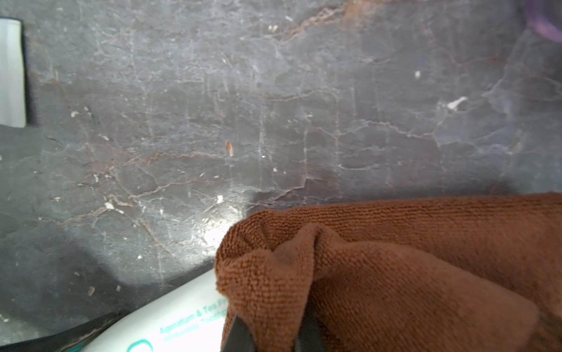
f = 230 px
**Question:** Is the separation between pixel column 141, row 350 and the camera under 6 centimetres? Reply YES or NO.
**Answer:** NO.

**Question:** What's nearer the camera in this picture, pixel column 246, row 240 or pixel column 192, row 198?
**Answer:** pixel column 246, row 240

**Question:** How far is pixel column 33, row 48 from where the picture was taken? (Unit: cm)
**Answer:** 11.1

**Question:** Tell me the distance from the camera to pixel column 207, row 197. (Unit: cm)
**Answer:** 11.6

**Question:** Any idea how far pixel column 192, row 198 is from pixel column 141, row 350? (Unit: cm)
**Answer:** 6.9

**Question:** What's the z-distance of pixel column 403, row 12 from the camera? (Unit: cm)
**Answer:** 9.5

